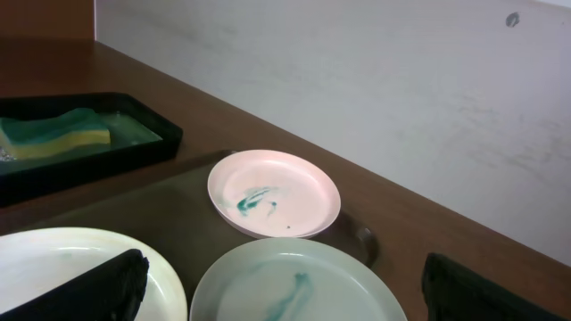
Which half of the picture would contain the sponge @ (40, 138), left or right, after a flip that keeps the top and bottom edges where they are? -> Right
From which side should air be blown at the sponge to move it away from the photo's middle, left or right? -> Right
